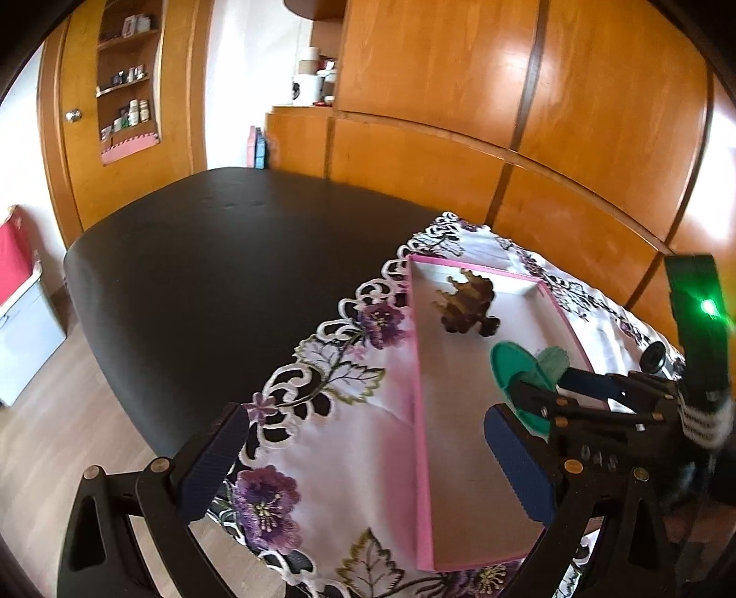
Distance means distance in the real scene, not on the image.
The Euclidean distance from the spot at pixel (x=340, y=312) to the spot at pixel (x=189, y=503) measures 0.236 m.
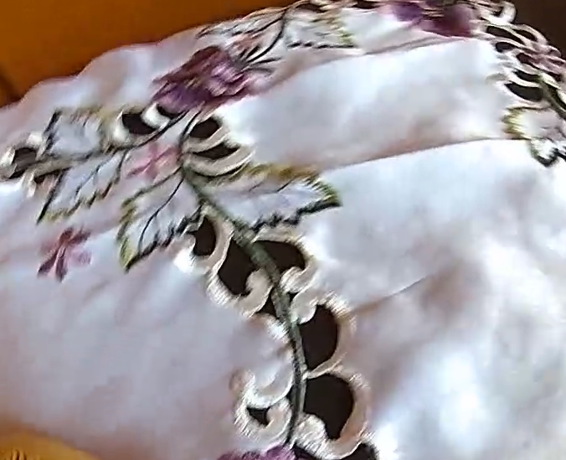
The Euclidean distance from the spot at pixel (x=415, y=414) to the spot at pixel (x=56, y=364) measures 0.137 m.
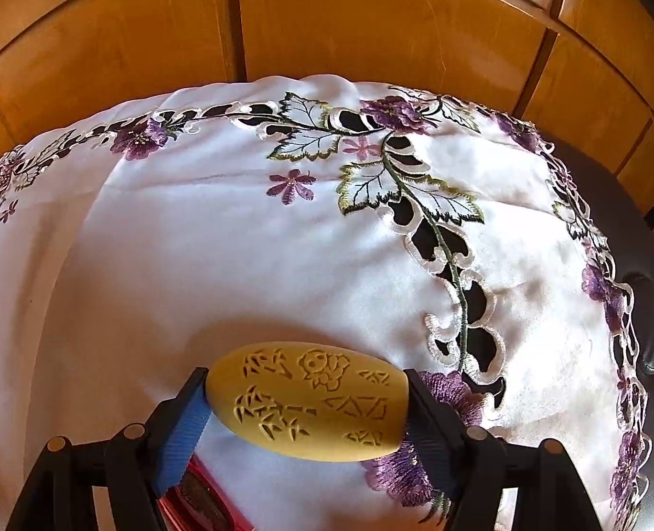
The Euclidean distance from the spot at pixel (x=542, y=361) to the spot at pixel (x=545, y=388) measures 0.015 m.
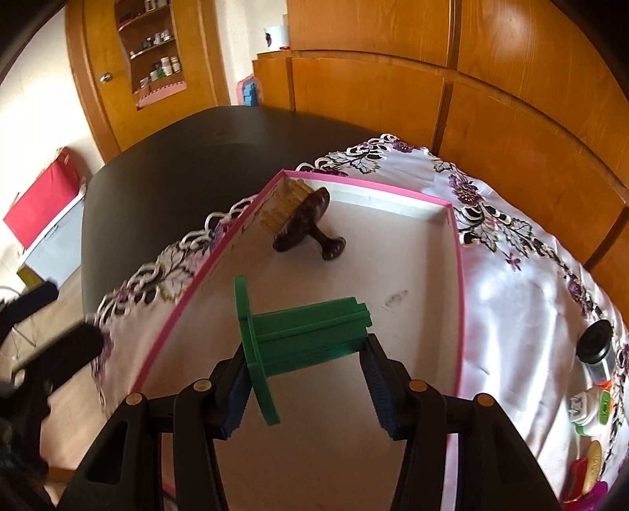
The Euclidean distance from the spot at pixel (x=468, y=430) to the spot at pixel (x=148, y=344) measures 0.224 m.
